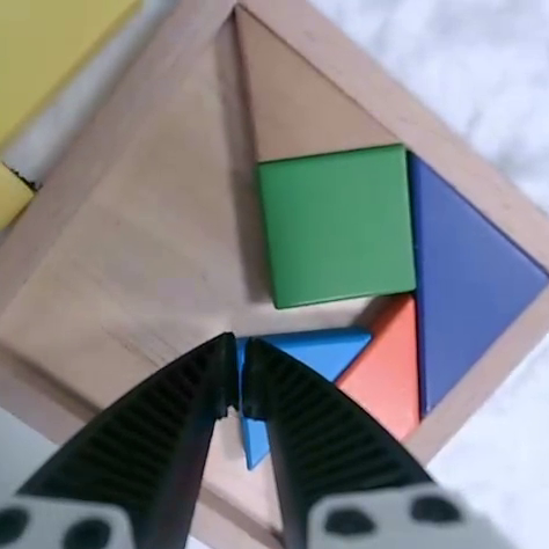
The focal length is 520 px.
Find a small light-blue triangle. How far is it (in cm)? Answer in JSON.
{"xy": [324, 352], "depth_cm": 12.9}
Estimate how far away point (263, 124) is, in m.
0.124
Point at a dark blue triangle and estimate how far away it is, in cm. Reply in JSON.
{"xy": [469, 279], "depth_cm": 12.7}
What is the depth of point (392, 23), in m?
0.123
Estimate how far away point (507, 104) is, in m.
0.129
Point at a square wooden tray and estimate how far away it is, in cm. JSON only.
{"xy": [79, 174], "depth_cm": 12.4}
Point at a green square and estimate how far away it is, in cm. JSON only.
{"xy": [336, 225], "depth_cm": 12.3}
